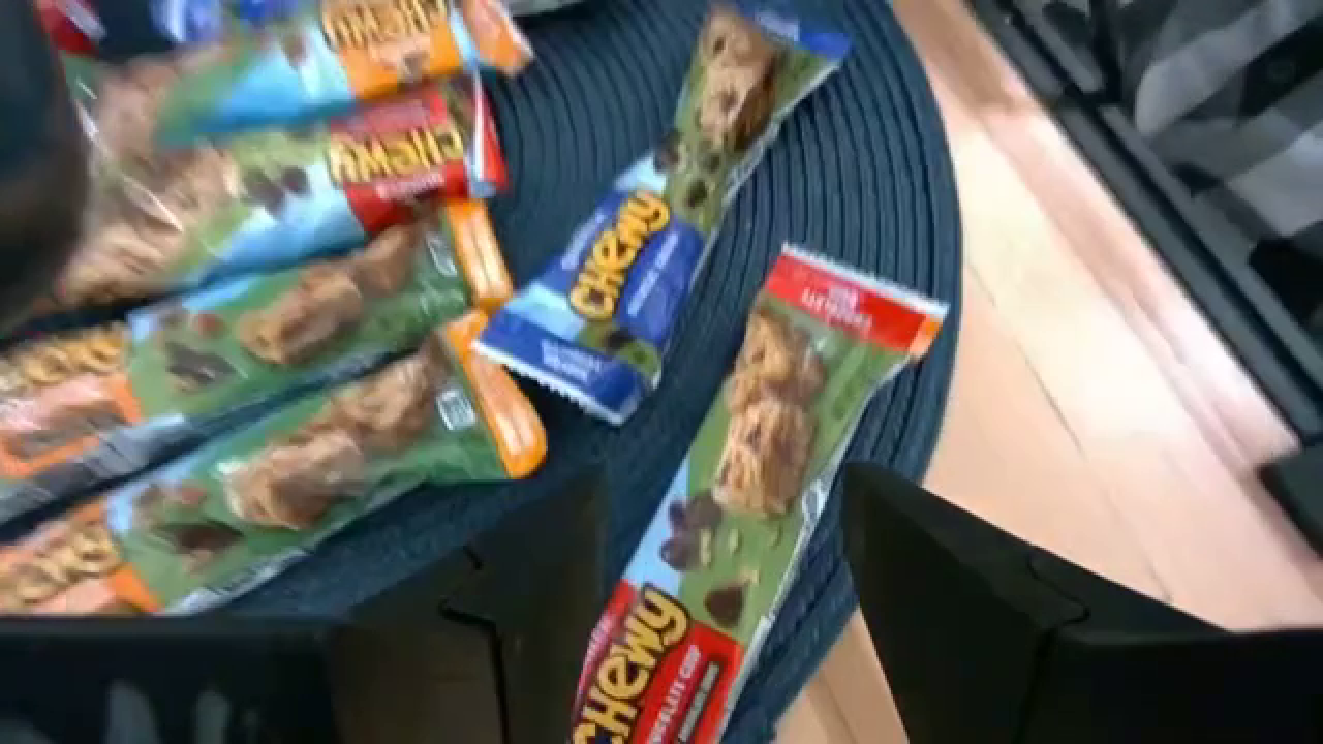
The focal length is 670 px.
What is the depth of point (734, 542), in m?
0.144
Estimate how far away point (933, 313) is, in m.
0.165
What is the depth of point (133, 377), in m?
0.146
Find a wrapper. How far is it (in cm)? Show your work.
Location: (838, 331)
Opposite edges: (672, 482), (804, 547)
Size in pixels = √((804 - 672)² + (547 - 482)²) = 147 px
Actual size ≈ 3.3 cm
Depth = focal length · actual size / size in pixels = 670 · 3.3 / 147 = 15.0 cm
